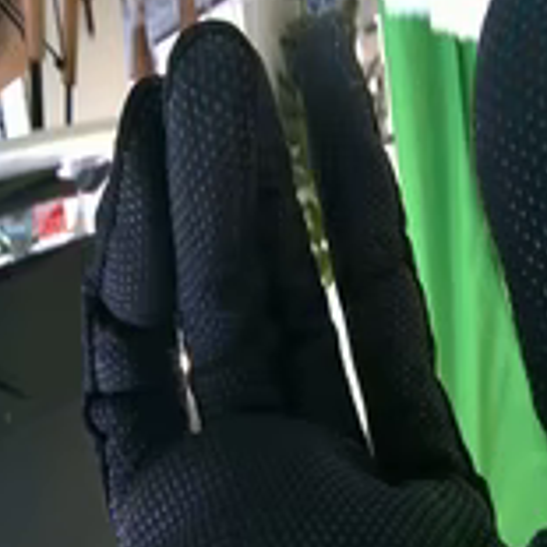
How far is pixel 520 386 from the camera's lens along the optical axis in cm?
123.3

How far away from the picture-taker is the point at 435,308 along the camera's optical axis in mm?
1375

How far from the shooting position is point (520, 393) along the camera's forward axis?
1.24 m

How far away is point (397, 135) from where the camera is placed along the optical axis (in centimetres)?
137.6

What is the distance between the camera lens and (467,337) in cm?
131.6

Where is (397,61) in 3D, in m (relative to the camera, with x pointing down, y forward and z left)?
(-0.418, 1.336, -0.433)

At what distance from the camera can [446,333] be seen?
1.36 m

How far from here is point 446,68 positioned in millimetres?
1263

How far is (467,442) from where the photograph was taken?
1362mm

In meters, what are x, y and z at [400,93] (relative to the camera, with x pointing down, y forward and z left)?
(-0.356, 1.344, -0.447)

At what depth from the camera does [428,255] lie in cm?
136.7

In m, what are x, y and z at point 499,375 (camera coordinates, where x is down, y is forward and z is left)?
(0.192, 1.269, -0.749)
